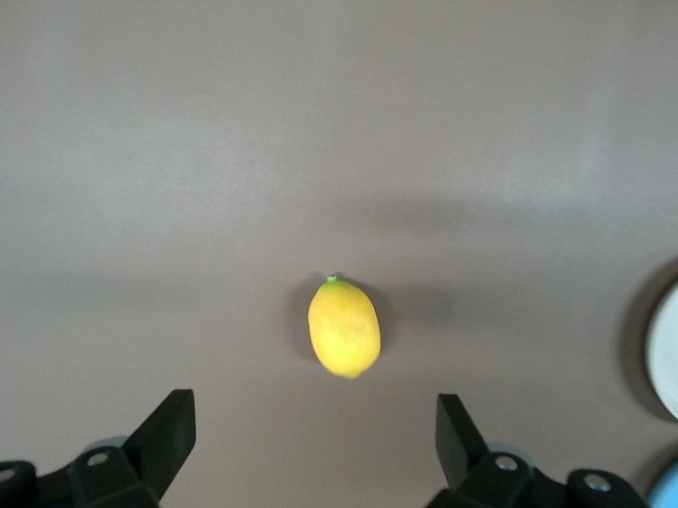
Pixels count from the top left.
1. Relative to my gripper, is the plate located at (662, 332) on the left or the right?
Right.
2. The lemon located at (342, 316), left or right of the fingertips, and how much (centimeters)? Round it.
1 cm right.
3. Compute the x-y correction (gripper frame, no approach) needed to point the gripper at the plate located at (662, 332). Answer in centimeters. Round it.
34 cm right, 4 cm down.
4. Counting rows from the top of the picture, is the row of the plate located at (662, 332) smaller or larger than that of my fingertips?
Smaller.
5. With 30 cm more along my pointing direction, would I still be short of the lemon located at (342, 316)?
Nope.
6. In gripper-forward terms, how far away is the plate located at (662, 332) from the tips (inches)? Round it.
Approximately 10 in.
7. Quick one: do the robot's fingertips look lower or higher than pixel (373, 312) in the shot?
Lower.
